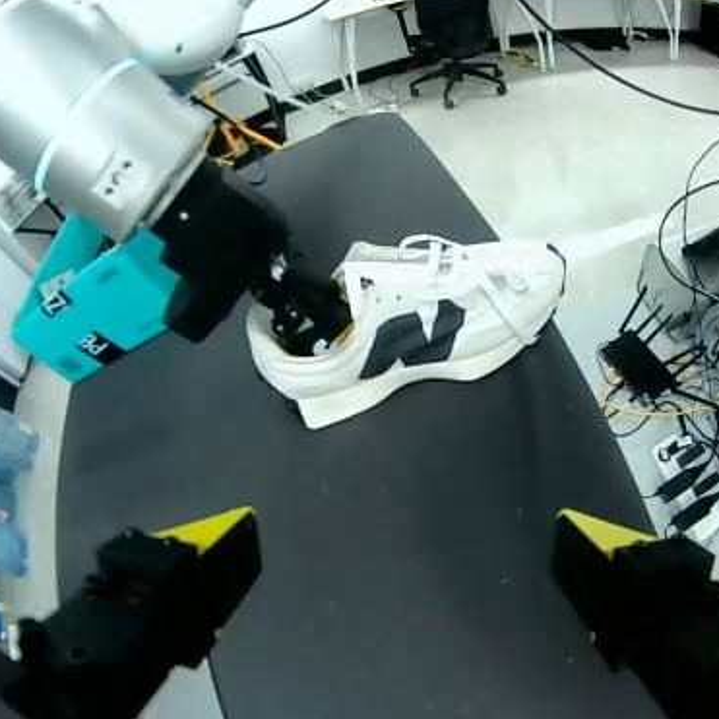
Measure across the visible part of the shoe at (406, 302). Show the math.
True span ≈ 11.7 cm
Opposite edges: (390, 249), (430, 379)
Span in the image = √((430 − 390)² + (379 − 249)²) = 136 px
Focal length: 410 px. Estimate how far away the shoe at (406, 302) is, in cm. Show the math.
Depth = focal length × true span ÷ span in the image = 410 × 11.7 ÷ 136 = 35.3 cm
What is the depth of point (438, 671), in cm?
25.0
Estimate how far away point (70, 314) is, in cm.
42.6
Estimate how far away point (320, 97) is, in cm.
271.0
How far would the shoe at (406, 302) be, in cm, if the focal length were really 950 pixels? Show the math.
Depth = focal length × true span ÷ span in the image = 950 × 11.7 ÷ 136 = 81.7 cm
